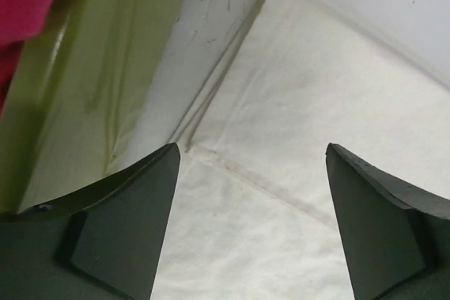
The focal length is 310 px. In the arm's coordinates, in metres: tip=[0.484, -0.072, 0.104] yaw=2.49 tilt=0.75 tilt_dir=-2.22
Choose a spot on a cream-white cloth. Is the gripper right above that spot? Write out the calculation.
Cream-white cloth: pixel (308, 84)
Spot straight below the gripper: (250, 125)
Error right in the image ≈ 0.043 m
Error up in the image ≈ 0.030 m
Image right, in the arm's axes = (cos(yaw), sin(yaw)) = (cos(2.49), sin(2.49)) = (-0.795, 0.606)
Image up, in the arm's axes = (-sin(yaw), cos(yaw)) = (-0.606, -0.795)
Move = error right × image right + error up × image up = 0.043 × (-0.795, 0.606) + 0.030 × (-0.606, -0.795) = (-0.052, 0.002) m
Goal = tip + move = (0.484, -0.072) + (-0.052, 0.002) = (0.432, -0.070) m
Distance to move = √((-0.052)² + 0.002²) = 0.052 m
Lined up (within 0.02 m)? 0.052 ≥ 0.02, so no
